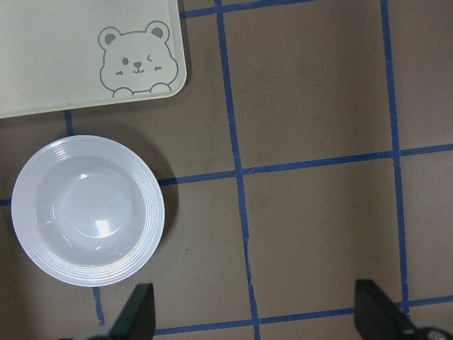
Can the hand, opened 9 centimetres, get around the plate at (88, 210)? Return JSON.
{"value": false}
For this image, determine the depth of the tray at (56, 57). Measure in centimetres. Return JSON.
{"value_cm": 48.0}
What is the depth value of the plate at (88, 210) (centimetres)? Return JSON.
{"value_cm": 49.9}
